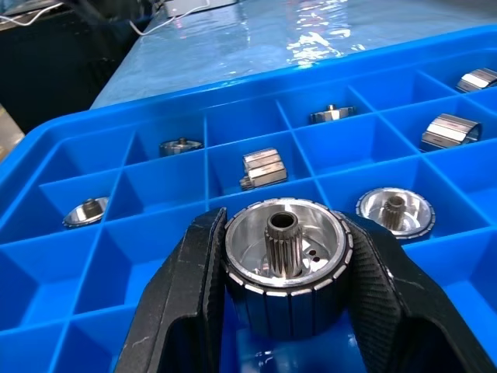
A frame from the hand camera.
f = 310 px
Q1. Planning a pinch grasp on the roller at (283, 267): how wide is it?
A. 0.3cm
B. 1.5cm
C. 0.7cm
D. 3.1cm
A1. D. 3.1cm

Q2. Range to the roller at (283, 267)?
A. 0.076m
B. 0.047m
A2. A. 0.076m

